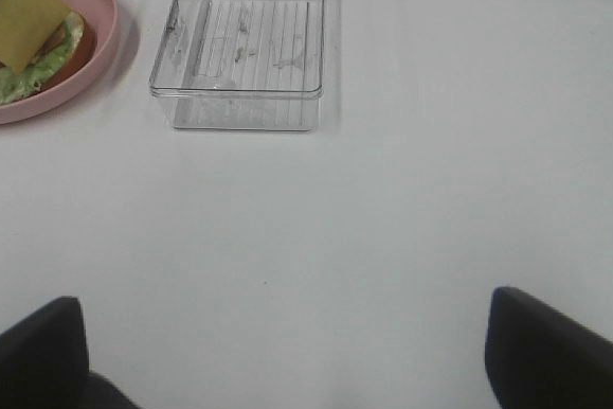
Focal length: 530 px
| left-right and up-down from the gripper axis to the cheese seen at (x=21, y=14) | 20.9 cm to the left, 5.1 cm up |
